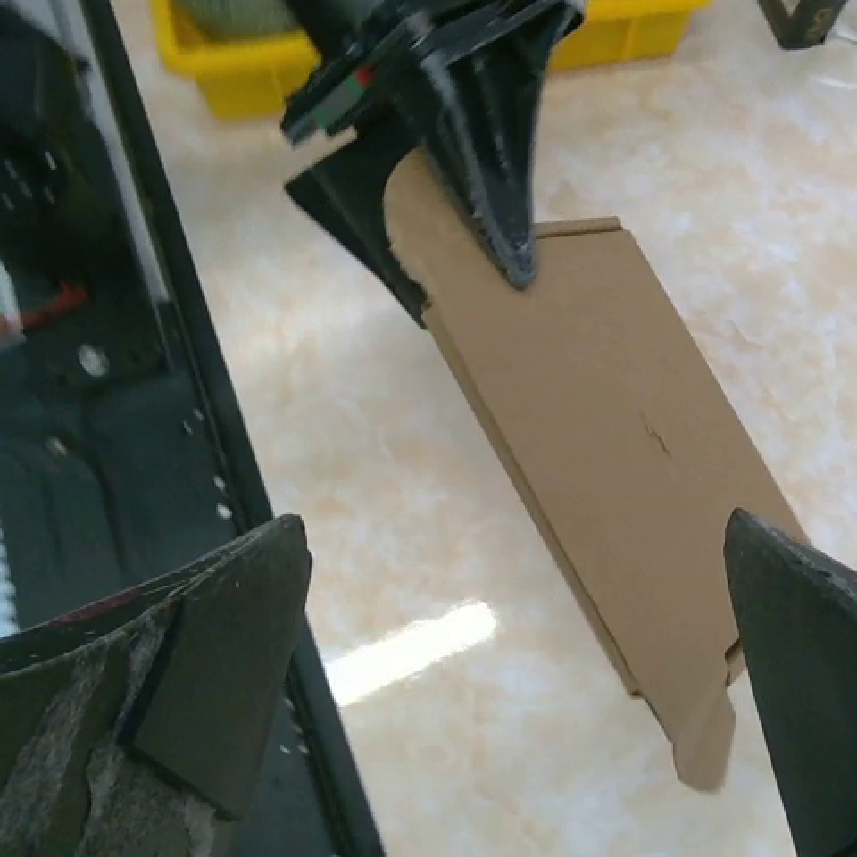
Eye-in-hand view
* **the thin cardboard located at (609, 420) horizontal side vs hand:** right
